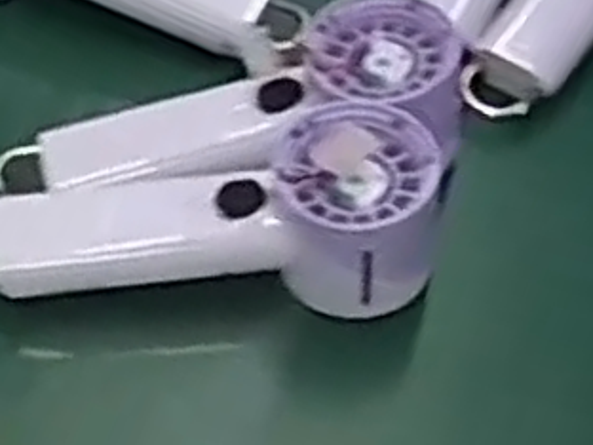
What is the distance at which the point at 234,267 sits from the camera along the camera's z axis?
0.50 m

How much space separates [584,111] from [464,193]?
0.256 ft

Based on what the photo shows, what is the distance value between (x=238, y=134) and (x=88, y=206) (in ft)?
0.22

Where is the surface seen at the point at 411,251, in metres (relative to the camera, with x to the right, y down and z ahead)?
(0.049, 0.012, 0.551)

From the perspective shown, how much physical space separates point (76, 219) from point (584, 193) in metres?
0.24

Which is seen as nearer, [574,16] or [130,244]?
[130,244]

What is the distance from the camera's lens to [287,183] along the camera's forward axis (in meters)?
0.49

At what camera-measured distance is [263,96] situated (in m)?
0.53

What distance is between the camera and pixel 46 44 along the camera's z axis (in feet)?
1.96

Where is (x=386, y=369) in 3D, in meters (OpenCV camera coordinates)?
(0.038, 0.061, 0.541)

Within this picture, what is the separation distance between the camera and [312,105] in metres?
0.51

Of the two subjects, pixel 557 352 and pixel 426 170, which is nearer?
pixel 426 170

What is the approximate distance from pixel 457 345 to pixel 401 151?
9.6 centimetres

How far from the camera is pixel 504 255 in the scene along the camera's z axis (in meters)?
0.57

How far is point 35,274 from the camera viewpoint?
0.49 metres

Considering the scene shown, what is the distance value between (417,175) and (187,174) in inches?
3.59

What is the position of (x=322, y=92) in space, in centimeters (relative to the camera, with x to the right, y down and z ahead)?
(1.0, -5.2, 51.7)

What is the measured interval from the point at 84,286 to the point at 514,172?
20.2cm

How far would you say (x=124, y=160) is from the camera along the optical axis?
524 millimetres

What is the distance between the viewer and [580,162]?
0.59 metres
